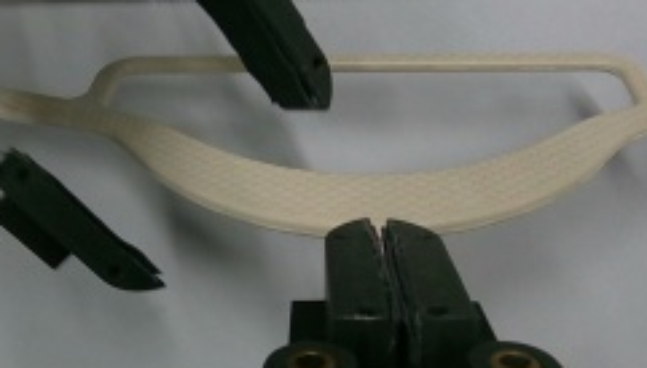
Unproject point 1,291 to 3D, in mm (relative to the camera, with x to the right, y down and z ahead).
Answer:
(-92, 31, 164)

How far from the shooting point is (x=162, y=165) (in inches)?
4.69

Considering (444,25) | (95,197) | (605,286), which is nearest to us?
(605,286)

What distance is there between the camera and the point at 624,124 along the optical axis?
141mm

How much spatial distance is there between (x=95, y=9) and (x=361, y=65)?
9.8cm

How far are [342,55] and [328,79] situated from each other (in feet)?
0.158

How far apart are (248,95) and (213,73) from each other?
0.050ft

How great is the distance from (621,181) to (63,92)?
6.97 inches

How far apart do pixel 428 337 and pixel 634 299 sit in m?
0.108

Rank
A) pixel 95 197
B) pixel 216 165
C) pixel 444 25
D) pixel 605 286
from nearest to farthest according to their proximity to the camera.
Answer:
pixel 216 165 < pixel 605 286 < pixel 95 197 < pixel 444 25

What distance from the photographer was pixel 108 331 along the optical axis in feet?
0.513

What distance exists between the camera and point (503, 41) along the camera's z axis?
0.196m

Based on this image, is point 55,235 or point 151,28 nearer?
point 55,235

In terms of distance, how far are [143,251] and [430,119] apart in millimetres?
95

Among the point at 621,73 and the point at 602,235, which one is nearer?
the point at 602,235

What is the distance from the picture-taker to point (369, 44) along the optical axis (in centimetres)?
19.9

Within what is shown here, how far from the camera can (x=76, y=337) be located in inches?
6.14

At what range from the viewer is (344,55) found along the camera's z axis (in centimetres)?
19.7

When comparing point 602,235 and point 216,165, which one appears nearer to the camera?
point 216,165

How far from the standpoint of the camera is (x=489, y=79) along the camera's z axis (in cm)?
18.9

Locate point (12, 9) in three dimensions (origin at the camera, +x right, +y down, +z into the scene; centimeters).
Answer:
(-11.2, -6.2, 21.6)

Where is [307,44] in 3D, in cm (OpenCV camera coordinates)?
(-0.4, -3.4, 14.7)

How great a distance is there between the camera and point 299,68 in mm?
147
